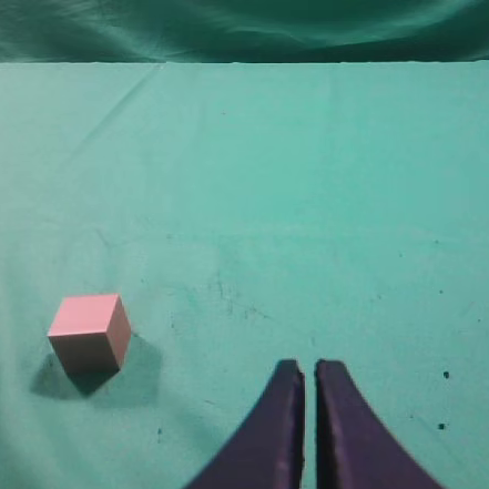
Sideways adjustment for the cube?
10.8 centimetres left.
I need the approach-axis distance from the fingertips to the cube.
~14.0 centimetres.
